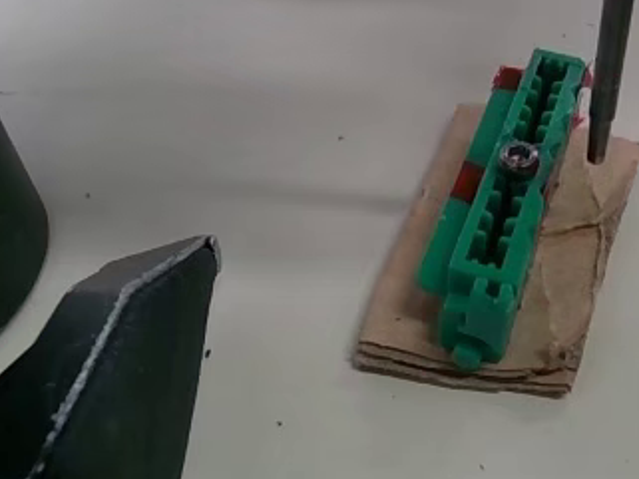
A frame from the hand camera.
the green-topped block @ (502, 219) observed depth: 10.0 cm
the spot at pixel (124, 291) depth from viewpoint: 7.4 cm
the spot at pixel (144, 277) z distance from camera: 7.7 cm
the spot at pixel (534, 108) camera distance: 11.2 cm
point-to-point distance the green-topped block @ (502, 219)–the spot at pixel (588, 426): 2.8 cm
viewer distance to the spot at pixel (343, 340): 10.0 cm
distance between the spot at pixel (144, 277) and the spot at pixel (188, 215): 4.0 cm
